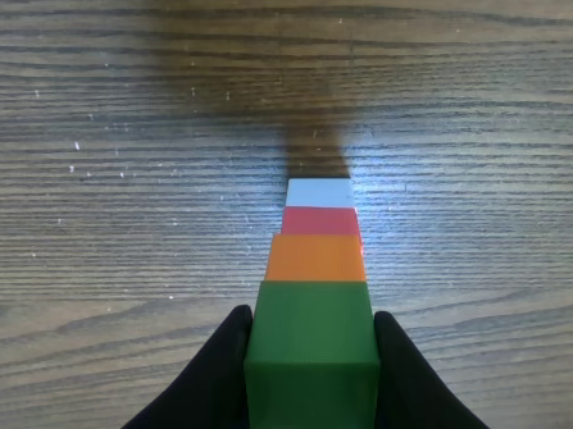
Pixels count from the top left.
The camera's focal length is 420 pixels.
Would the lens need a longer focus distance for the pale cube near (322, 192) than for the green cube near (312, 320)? Yes.
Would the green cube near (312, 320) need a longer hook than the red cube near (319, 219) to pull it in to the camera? No.
